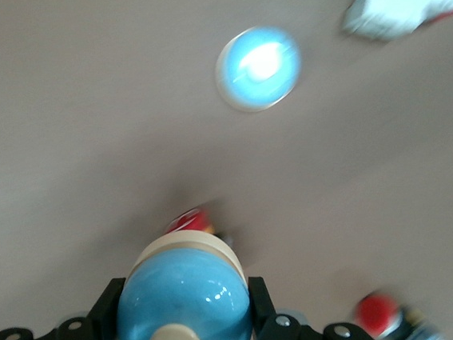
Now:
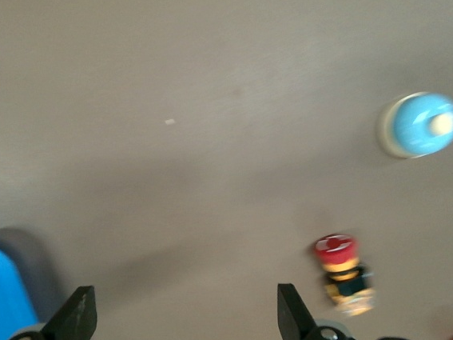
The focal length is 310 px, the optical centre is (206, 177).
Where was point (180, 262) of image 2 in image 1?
[36, 258]
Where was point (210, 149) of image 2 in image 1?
[31, 139]
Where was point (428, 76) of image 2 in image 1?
[268, 3]
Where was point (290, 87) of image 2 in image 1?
[99, 53]
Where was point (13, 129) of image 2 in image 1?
out of view
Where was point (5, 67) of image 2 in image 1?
out of view
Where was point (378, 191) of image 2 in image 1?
[234, 154]
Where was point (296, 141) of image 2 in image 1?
[121, 113]
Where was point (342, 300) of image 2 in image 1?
hidden
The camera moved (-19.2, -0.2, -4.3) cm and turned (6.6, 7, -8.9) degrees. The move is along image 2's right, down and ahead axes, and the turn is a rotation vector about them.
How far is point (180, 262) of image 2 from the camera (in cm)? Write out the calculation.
Match in image 1: (36, 258)
Lens distortion: small
Corrected for the turn = (36, 258) rotated by (-6.6, -7, 8.9) degrees = (-39, 272)
Shift in x = -39 - 180 = -219 px
Pixels from centre = -39 - 206 = -245 px
Depth = (focal length · move right - pixels from centre · move ahead) / shift = (310 · (-19.2) - (-245) · (-4.3)) / (-219) = (-5952 - 1053.5) / (-219) = -7005.5 / (-219) = 32.0 cm
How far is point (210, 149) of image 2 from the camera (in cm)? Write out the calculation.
Match in image 1: (31, 139)
Lens distortion: small
Corrected for the turn = (31, 139) rotated by (-6.6, -7, 8.9) degrees = (-14, 142)
Shift in x = -14 - 210 = -224 px
Pixels from centre = -14 - 206 = -220 px
Depth = (focal length · move right - pixels from centre · move ahead) / shift = (310 · (-19.2) - (-220) · (-4.3)) / (-224) = (-5952 - 946) / (-224) = -6898 / (-224) = 30.8 cm
